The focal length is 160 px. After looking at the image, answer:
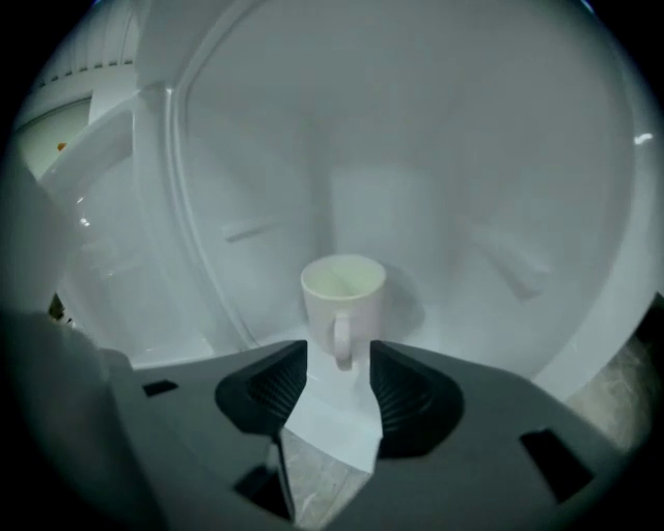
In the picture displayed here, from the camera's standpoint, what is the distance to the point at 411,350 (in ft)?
0.25

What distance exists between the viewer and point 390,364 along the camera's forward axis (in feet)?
0.23

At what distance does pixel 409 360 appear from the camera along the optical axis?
63 mm

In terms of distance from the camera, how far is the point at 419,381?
5.0cm

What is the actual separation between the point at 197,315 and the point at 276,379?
158 millimetres

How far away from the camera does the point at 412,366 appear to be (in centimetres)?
5.8

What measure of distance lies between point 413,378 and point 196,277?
197 mm

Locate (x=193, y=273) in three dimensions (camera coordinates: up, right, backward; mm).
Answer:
(-10, -147, -128)

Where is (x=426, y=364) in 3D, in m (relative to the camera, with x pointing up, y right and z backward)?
(-0.045, 0.040, -0.057)

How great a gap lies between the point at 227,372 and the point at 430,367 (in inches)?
3.25

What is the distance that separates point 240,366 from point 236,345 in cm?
16.1

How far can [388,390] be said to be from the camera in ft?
0.23

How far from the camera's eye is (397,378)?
0.208 feet

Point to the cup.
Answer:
(342, 296)

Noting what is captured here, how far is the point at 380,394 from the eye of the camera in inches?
3.05
